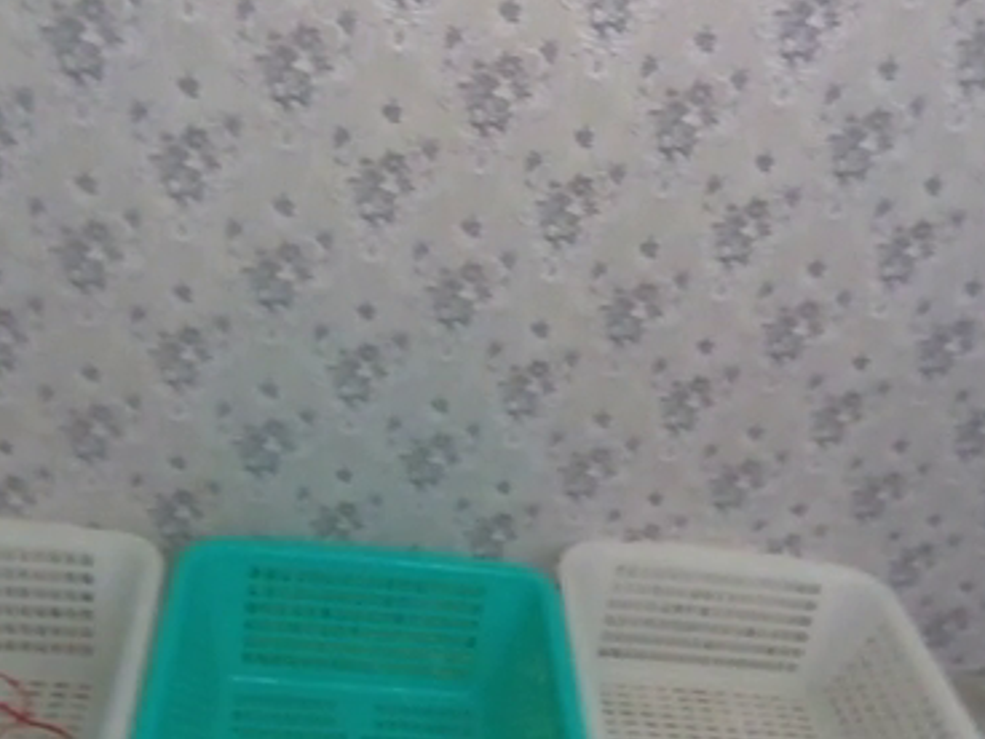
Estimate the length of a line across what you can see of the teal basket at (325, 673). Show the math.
Real size: about 27.7 cm
Edges: (136, 729), (566, 638)
Apparent size = sqrt((566 - 136)^2 + (729 - 638)^2) = 440 px
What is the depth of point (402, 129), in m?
0.619
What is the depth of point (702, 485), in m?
0.783
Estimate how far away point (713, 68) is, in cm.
61.4
